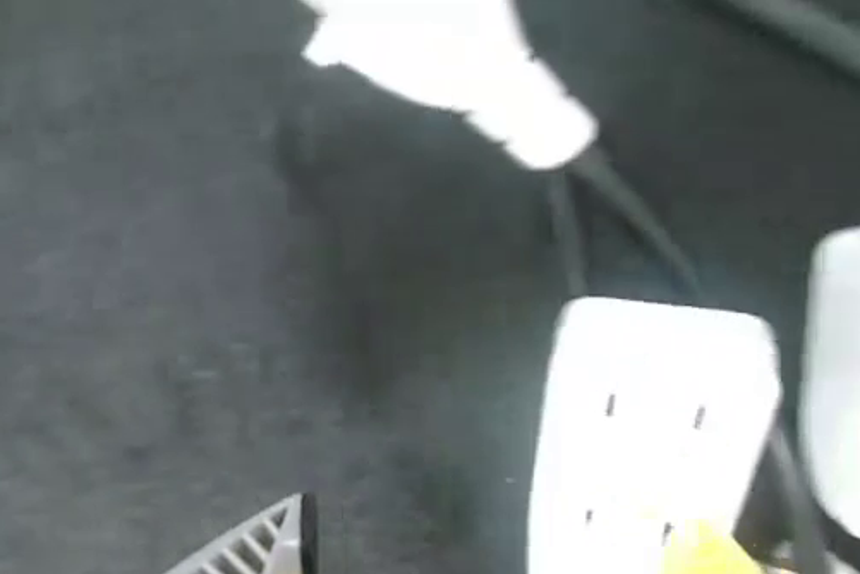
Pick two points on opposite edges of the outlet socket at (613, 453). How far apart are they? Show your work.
Physical size: about 3.2 cm
Endpoints: (538, 442), (752, 474)
Size in the image = sqrt((752 - 538)^2 + (474 - 442)^2) = 216 px
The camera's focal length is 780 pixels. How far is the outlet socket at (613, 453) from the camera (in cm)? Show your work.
Distance = focal length * physical size / size in the image = 780 * 3.2 / 216 = 11.6 cm
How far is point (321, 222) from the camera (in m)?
0.13
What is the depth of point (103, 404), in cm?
14.0
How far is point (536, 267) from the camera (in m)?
0.13
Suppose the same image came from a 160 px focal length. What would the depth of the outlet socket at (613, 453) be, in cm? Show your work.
Distance = focal length * physical size / size in the image = 160 * 3.2 / 216 = 2.4 cm
